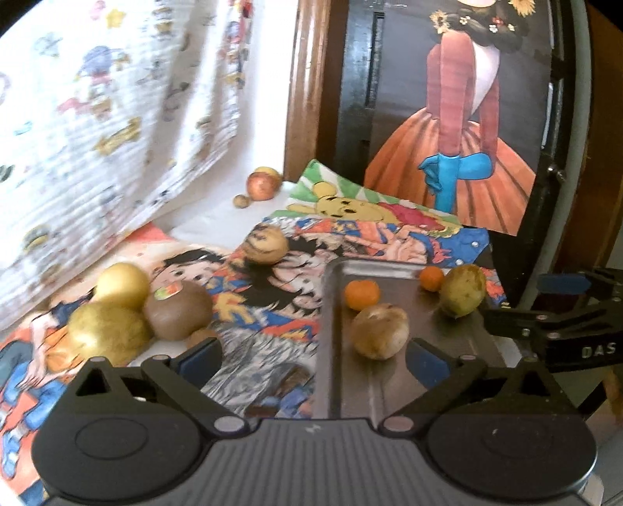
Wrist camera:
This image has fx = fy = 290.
From this vantage point, how far off is pixel x=383, y=269?
Options: 0.361 m | 0.785 m
0.361 m
Could you figure out which of pixel x=134, y=168 and pixel x=151, y=369 is farther away?
Options: pixel x=151, y=369 | pixel x=134, y=168
pixel x=134, y=168
At what distance from the camera does pixel x=143, y=254 appear?
Options: 0.040 m | 0.339 m | 0.167 m | 0.082 m
0.339 m
Can you tell how far pixel x=240, y=389 is from the camera?
Options: 0.348 m | 0.194 m
0.194 m
Okay, pixel x=289, y=191 versus pixel x=245, y=322: which one's closer to the camera?
Options: pixel x=245, y=322 | pixel x=289, y=191
pixel x=245, y=322
What's the straight distance from pixel x=245, y=322 over to pixel x=383, y=269?
Options: 0.104 m | 0.347 m | 0.634 m | 0.190 m
0.190 m
Can you measure pixel x=240, y=389 to pixel x=289, y=191?
Options: 1.049 m | 0.516 m
0.516 m
